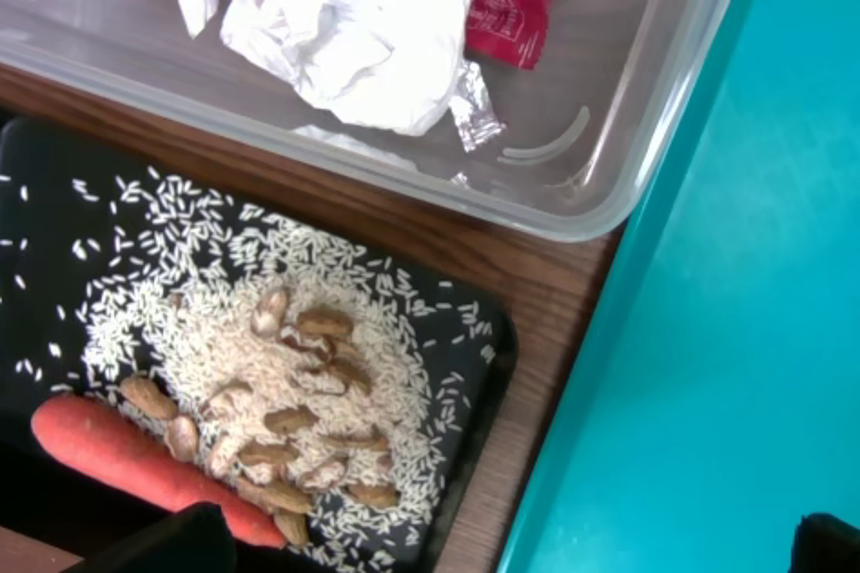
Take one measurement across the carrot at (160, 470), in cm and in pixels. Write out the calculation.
Actual size ≈ 12.2 cm
Opposite edges: (35, 412), (270, 521)
Apparent size = sqrt((270 - 35)^2 + (521 - 412)^2) = 259 px
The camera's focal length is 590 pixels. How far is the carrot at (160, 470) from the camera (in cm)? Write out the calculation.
Depth = focal length * actual size / apparent size = 590 * 12.2 / 259 = 27.8 cm
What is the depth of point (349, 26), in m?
0.195
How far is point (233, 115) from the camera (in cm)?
24.5
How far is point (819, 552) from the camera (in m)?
0.087
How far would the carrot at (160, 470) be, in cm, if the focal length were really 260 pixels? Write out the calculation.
Depth = focal length * actual size / apparent size = 260 * 12.2 / 259 = 12.2 cm
